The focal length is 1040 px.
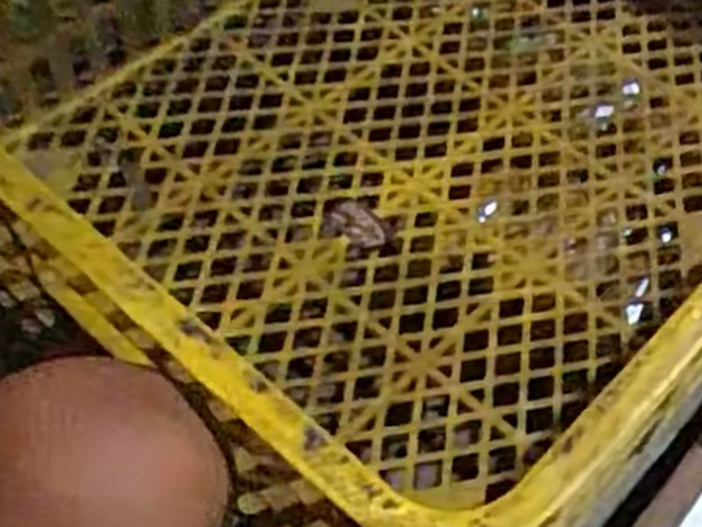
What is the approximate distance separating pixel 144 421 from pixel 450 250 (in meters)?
0.279

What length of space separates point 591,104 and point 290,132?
0.208 meters

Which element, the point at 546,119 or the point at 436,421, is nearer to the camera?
the point at 436,421

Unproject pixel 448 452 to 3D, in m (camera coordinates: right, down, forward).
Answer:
(0.051, 0.098, 0.541)

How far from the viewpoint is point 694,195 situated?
0.643 metres

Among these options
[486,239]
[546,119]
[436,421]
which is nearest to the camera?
[436,421]

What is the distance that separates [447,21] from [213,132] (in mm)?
195

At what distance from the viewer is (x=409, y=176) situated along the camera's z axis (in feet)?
2.154

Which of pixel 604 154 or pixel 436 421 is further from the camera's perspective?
pixel 604 154

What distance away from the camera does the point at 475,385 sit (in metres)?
0.562

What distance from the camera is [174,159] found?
667 mm

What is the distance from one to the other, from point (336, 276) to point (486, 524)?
26.0 centimetres

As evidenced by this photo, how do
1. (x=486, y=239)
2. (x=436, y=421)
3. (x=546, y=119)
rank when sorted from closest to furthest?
(x=436, y=421) < (x=486, y=239) < (x=546, y=119)

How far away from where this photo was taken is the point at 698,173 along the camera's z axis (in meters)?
0.656

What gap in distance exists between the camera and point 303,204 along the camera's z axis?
642 mm

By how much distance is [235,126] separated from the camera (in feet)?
2.237

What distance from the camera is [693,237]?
2.048ft

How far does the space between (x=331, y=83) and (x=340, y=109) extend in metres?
0.025

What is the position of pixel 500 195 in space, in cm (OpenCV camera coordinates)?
(9.5, -4.3, 65.3)

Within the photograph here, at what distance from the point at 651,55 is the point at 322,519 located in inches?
17.30

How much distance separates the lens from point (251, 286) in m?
0.601

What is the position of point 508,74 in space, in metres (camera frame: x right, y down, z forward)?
(0.110, -0.131, 0.714)

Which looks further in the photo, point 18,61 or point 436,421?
point 18,61
